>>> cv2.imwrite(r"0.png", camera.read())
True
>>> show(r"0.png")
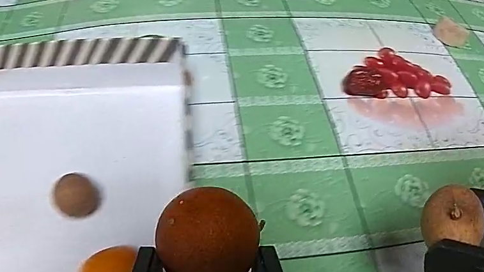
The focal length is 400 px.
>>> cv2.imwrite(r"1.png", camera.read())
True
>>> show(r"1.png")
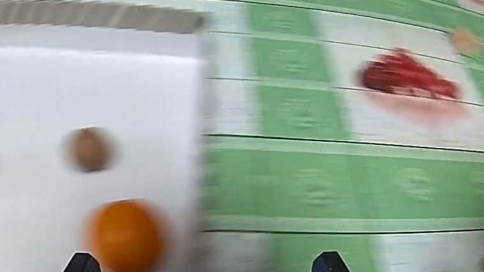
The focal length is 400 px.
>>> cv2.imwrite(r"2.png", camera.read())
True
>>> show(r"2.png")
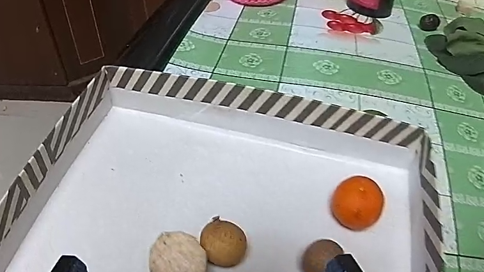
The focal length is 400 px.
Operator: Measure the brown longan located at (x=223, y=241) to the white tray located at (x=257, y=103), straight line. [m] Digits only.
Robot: 0.099
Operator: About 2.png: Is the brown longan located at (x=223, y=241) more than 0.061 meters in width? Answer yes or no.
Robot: no
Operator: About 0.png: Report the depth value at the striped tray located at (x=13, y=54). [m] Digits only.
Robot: 0.225
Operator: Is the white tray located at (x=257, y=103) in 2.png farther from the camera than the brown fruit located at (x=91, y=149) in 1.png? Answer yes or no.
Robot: yes
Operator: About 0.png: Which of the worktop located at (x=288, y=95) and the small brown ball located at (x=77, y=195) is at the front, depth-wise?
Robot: small brown ball
